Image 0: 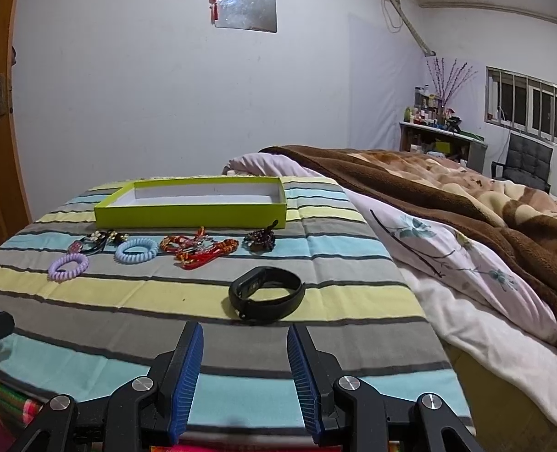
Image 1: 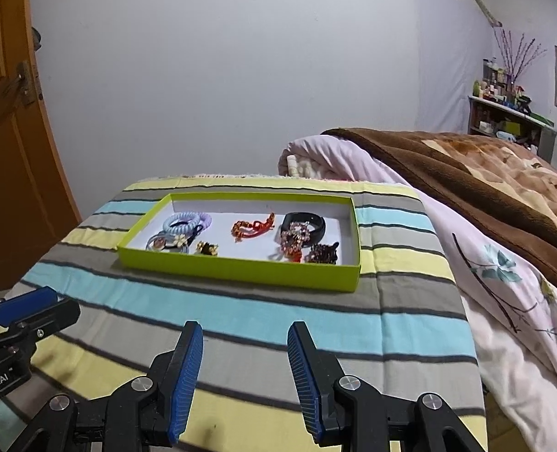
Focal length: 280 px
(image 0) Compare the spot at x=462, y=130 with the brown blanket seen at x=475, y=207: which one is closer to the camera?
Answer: brown blanket seen at x=475, y=207
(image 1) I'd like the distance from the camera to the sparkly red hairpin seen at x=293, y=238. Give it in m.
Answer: 0.322
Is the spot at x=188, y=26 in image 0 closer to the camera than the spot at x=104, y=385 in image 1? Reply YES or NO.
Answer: NO
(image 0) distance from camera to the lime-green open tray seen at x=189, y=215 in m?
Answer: 0.359
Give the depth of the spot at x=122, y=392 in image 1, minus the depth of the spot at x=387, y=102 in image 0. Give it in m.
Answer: -2.080
